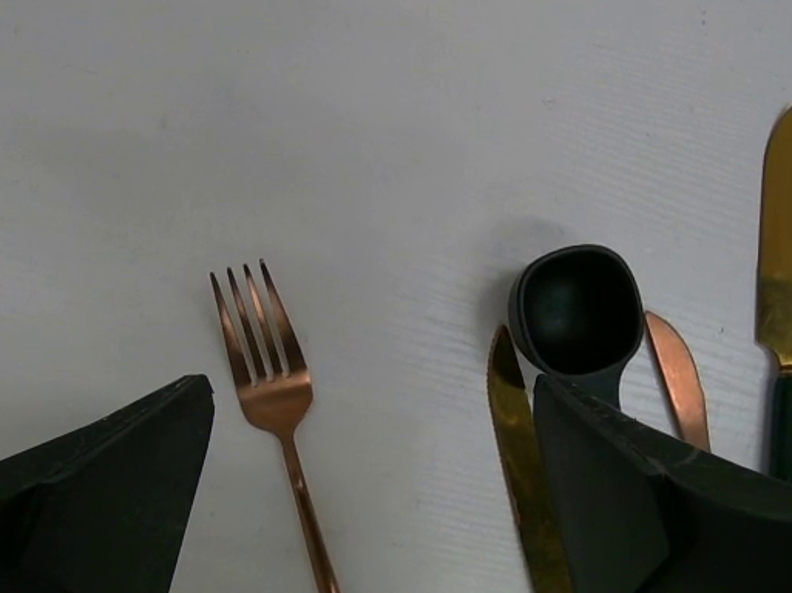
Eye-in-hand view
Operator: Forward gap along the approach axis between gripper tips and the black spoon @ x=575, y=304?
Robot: 6.3 cm
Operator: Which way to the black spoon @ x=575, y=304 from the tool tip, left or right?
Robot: right
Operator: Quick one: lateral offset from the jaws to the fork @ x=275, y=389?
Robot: left by 3.6 cm
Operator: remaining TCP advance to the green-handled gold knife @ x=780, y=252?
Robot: 9.5 cm
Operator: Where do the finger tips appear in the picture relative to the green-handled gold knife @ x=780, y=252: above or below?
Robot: below
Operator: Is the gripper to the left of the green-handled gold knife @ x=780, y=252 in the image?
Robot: yes
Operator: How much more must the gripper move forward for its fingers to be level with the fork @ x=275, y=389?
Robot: 3.8 cm
